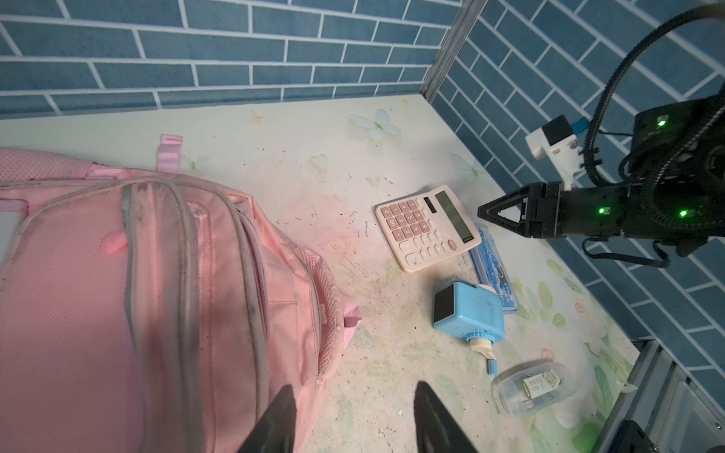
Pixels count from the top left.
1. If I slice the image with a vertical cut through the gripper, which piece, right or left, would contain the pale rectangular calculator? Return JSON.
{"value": "right"}
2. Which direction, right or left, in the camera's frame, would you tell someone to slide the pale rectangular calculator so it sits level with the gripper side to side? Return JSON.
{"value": "left"}
